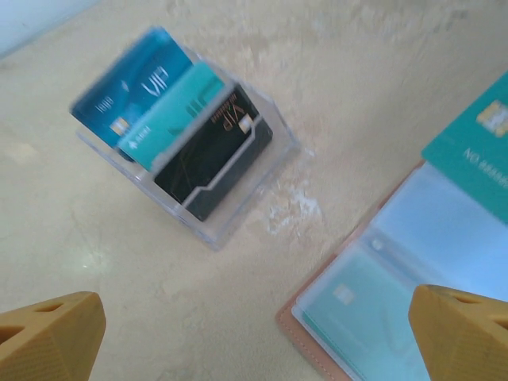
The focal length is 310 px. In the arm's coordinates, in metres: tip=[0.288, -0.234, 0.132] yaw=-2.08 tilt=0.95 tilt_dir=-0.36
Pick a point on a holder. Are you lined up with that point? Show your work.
Holder: at (317, 333)
Going straight down, the gripper lands at: (291, 325)
Gap right in the picture ≈ 0.015 m
Gap up in the picture ≈ -0.005 m
Picture right, in the arm's axes = (cos(yaw), sin(yaw)) = (cos(-2.08), sin(-2.08)) = (-0.487, -0.873)
Picture up, in the arm's axes = (-sin(yaw), cos(yaw)) = (0.873, -0.487)
Move = gap right × picture right + gap up × picture up = 0.015 × (-0.487, -0.873) + (-0.005) × (0.873, -0.487) = (-0.012, -0.011) m
New position = tip + move = (0.288, -0.234) + (-0.012, -0.011) = (0.276, -0.245) m
Distance to move = √((-0.012)² + (-0.011)²) = 0.016 m
Lined up (within 0.02 m)? 0.016 < 0.02, so yes
